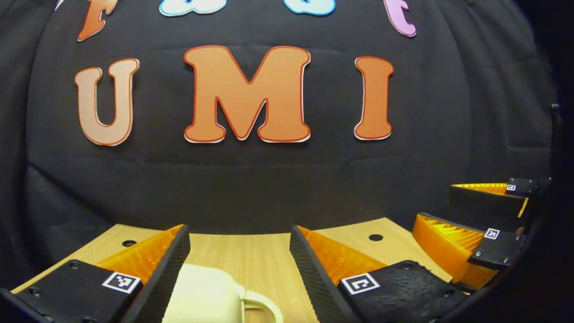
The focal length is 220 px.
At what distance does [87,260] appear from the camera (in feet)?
1.25

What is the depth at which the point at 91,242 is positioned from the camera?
0.49m

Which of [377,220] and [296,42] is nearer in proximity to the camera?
[296,42]

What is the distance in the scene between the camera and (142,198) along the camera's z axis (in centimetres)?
66.2

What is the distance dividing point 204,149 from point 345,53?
642 millimetres

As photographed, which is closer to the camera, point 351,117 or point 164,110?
point 164,110

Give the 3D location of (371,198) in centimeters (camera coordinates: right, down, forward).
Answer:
(35.7, 17.9, 83.8)

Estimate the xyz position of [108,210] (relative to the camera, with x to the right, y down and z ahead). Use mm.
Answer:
(-728, 273, 647)

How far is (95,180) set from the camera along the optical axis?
1.943 ft

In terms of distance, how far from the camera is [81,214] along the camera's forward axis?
23.83 inches

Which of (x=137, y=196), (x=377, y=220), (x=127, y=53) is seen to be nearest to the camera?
(x=127, y=53)

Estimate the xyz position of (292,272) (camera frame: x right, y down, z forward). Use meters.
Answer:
(0.037, 0.399, 0.593)

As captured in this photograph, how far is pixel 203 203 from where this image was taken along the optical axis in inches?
28.11

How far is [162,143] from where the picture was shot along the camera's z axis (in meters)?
0.62

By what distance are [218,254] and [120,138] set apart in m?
0.58

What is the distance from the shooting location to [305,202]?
0.78 meters

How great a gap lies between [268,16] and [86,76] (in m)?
0.75

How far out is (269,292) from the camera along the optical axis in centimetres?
49.5

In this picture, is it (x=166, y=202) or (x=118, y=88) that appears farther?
(x=166, y=202)

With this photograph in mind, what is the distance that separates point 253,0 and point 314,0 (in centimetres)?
24.9

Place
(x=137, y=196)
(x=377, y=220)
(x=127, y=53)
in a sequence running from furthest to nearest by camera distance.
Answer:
(x=377, y=220)
(x=137, y=196)
(x=127, y=53)

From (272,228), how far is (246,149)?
0.37 metres

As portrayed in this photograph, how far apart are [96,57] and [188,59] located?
0.42 meters
